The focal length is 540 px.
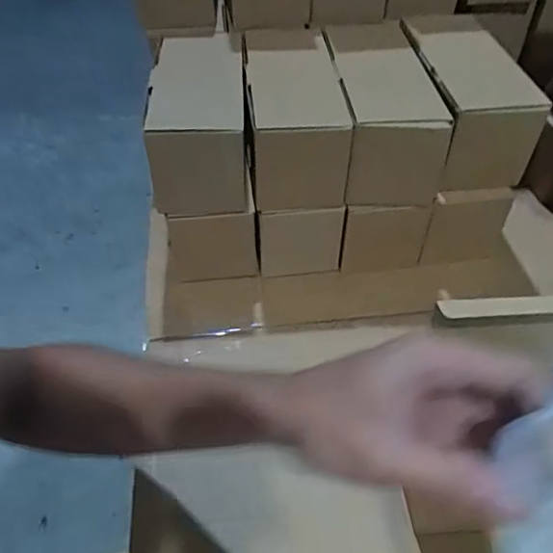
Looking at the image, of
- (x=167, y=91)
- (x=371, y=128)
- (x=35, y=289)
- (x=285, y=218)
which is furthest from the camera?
(x=35, y=289)

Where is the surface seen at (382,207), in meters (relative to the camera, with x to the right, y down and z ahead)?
(0.113, -0.073, 0.568)

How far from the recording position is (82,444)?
0.38 metres

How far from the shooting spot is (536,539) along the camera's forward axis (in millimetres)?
213

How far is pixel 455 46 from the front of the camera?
2.048 ft

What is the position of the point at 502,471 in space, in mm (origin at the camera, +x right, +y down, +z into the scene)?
(93, 81, 221)

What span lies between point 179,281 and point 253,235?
0.11m

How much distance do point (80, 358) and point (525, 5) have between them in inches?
28.80

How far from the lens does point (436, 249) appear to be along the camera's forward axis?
0.62 meters

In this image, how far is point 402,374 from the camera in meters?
0.24

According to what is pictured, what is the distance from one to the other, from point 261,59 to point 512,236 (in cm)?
35.2

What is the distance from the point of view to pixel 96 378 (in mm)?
363

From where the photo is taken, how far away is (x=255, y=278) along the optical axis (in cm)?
62.0

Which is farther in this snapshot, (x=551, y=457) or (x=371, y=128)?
(x=371, y=128)

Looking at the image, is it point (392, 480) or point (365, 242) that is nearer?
point (392, 480)

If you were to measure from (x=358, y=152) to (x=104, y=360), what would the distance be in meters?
0.30

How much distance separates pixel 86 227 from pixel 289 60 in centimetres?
134.6

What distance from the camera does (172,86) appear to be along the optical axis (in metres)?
0.63

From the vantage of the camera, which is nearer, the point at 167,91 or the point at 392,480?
the point at 392,480

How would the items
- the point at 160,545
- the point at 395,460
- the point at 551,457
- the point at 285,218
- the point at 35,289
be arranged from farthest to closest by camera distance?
the point at 35,289 > the point at 285,218 > the point at 160,545 > the point at 395,460 > the point at 551,457

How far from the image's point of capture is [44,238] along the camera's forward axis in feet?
5.95

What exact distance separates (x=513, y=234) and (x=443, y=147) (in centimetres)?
16.5

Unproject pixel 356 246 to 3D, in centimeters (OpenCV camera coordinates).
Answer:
(9.1, -3.4, 60.4)
